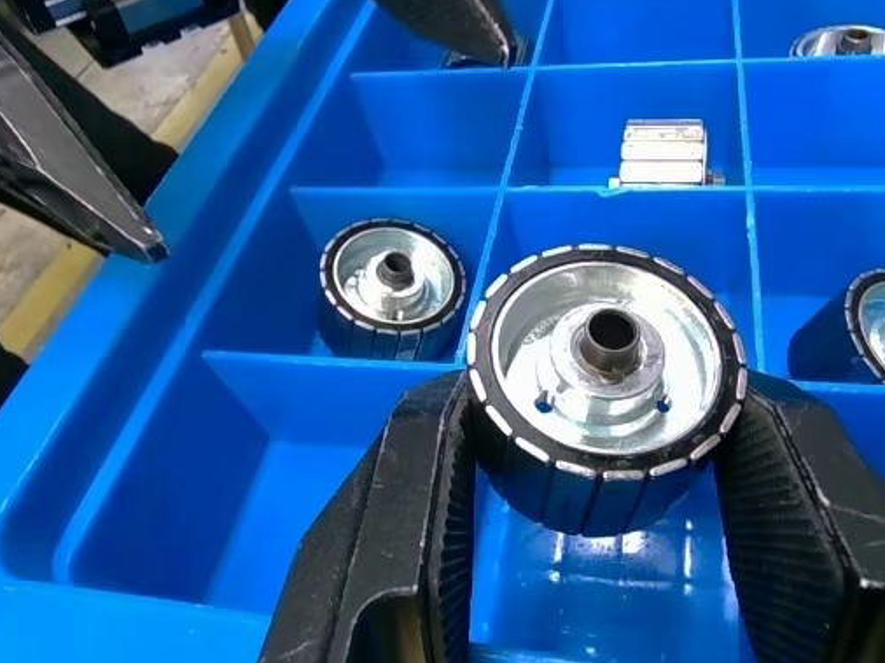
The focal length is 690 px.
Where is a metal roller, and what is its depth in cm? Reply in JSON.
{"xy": [609, 362], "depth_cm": 8.4}
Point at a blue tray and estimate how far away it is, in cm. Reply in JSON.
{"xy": [146, 485], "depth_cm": 12.1}
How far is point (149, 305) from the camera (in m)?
0.13
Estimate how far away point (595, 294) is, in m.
0.10
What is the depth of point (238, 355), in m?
0.13
